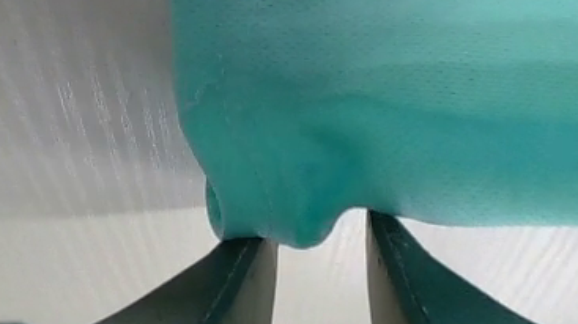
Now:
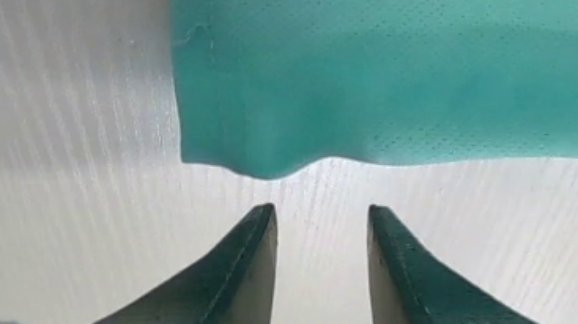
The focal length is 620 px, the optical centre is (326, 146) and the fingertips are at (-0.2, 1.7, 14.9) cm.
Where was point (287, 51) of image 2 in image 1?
[312, 101]
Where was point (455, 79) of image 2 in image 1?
[506, 128]
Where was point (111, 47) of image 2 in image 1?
[106, 100]
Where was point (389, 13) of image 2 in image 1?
[433, 62]
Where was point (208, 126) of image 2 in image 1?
[222, 181]
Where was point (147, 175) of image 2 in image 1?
[153, 221]
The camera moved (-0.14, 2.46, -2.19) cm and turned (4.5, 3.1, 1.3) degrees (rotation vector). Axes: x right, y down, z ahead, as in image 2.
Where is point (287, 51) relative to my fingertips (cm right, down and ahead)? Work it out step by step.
In image 1: (312, 101)
Lens distortion: small
Without the rotation = (312, 101) rotated by (-4.5, -3.1, -1.3) degrees = (278, 150)
Shift in y = 150 - 51 = 99 px
Pixels from centre = 150 - 146 = 4 px
Depth = (focal length × move down - pixels from centre × move ahead) / shift = (620 × 2.46 - 4 × (-2.19)) / 99 = (1525.2 - (-8.76)) / 99 = 1533.96 / 99 = 15.5 cm
Right of the camera = (x - centre x) × depth / focal length = (287 - 326) × 15.5 / 620 = -1.0 cm
Down from the camera = (y - centre y) × depth / focal length = (51 - 146) × 15.5 / 620 = -2.4 cm
Offset = (right, down, depth) - fingertips = (-1.0, -2.4, 15.5) - (-0.2, 1.7, 14.9) = (-0.8, -4.1, 0.6) cm
Between the fingers? no
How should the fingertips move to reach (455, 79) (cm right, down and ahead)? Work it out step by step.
In image 1: (506, 128)
Lens distortion: small
Without the rotation = (506, 128) rotated by (-4.5, -3.1, -1.3) degrees = (470, 173)
Shift in y = 173 - 79 = 94 px
Pixels from centre = 173 - 146 = 27 px
Depth = (focal length × move down - pixels from centre × move ahead) / shift = (620 × 2.46 - 27 × (-2.19)) / 94 = (1525.2 - (-59.13)) / 94 = 1584.33 / 94 = 16.9 cm
Right of the camera = (x - centre x) × depth / focal length = (455 - 326) × 16.9 / 620 = 3.5 cm
Down from the camera = (y - centre y) × depth / focal length = (79 - 146) × 16.9 / 620 = -1.8 cm
Offset = (right, down, depth) - fingertips = (3.5, -1.8, 16.9) - (-0.2, 1.7, 14.9) = (3.7, -3.5, 2.0) cm
Between the fingers? no
